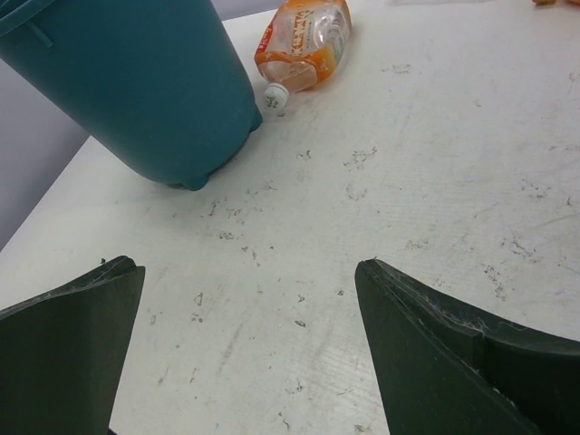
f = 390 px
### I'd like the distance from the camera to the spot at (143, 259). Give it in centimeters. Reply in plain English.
From the viewpoint of this photo, the spot at (143, 259) is 48.3 cm away.

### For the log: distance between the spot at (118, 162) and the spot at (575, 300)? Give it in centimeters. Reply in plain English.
Between the spot at (118, 162) and the spot at (575, 300), the distance is 62.7 cm.

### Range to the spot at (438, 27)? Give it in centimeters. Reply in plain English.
Seen from the camera, the spot at (438, 27) lies at a depth of 50.9 cm.

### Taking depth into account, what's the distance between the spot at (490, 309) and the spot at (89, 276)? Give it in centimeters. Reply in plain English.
The distance from the spot at (490, 309) to the spot at (89, 276) is 28.3 cm.

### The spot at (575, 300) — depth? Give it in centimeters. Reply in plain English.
The camera sees the spot at (575, 300) at a depth of 28.3 cm.

